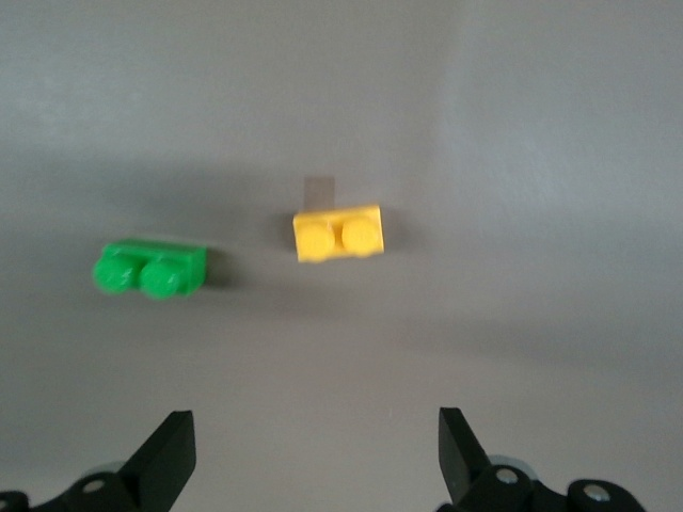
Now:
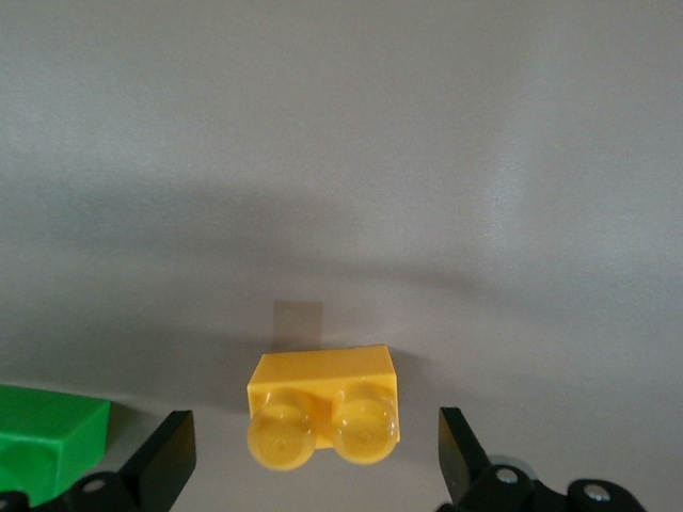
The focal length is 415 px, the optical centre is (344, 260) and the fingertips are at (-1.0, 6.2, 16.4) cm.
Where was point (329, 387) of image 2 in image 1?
[339, 219]
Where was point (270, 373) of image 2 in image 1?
[305, 216]
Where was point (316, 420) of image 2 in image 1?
[333, 237]
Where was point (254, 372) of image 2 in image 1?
[296, 217]
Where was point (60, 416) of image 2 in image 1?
[180, 250]
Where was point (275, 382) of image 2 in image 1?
[308, 218]
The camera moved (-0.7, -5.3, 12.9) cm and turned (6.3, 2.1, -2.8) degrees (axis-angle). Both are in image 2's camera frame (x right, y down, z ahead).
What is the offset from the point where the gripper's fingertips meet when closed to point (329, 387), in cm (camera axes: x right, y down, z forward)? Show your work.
In image 1: (339, 219)
Lens distortion: small
Corrected for the turn = (339, 219) rotated by (-6.3, -2.1, 2.8) degrees = (325, 264)
Parallax in y = 264 − 387 = -123 px
Pixels from centre = 264 − 260 = 4 px
Depth = (focal length × move down − pixels from centre × move ahead) / parallax = (415 × (-5.3) − 4 × 12.9) / (-123) = (-2199.5 − 51.6) / (-123) = -2251.1 / (-123) = 18.3 cm
Right of the camera = (x − centre x) × depth / focal length = (329 − 344) × 18.3 / 415 = -0.7 cm
Down from the camera = (y − centre y) × depth / focal length = (387 − 260) × 18.3 / 415 = 5.6 cm
From the fingertips = (right, down, depth) − fingertips = (-0.7, 5.6, 18.3) − (-1.0, 6.2, 16.4) = (0.3, -0.6, 1.9) cm
Is that point where the fingertips would close? no
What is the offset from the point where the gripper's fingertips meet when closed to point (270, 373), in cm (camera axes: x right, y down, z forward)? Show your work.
In image 1: (305, 216)
Lens distortion: small
Corrected for the turn = (305, 216) rotated by (-6.3, -2.1, 2.8) degrees = (291, 259)
Parallax in y = 259 − 373 = -114 px
Pixels from centre = 259 − 260 = -1 px
Depth = (focal length × move down − pixels from centre × move ahead) / parallax = (415 × (-5.3) − (-1) × 12.9) / (-114) = (-2199.5 − (-12.9)) / (-114) = -2186.6 / (-114) = 19.2 cm
Right of the camera = (x − centre x) × depth / focal length = (270 − 344) × 19.2 / 415 = -3.4 cm
Down from the camera = (y − centre y) × depth / focal length = (373 − 260) × 19.2 / 415 = 5.2 cm
From the fingertips = (right, down, depth) − fingertips = (-3.4, 5.2, 19.2) − (-1.0, 6.2, 16.4) = (-2.4, -1.0, 2.8) cm
Is that point where the fingertips would close? no
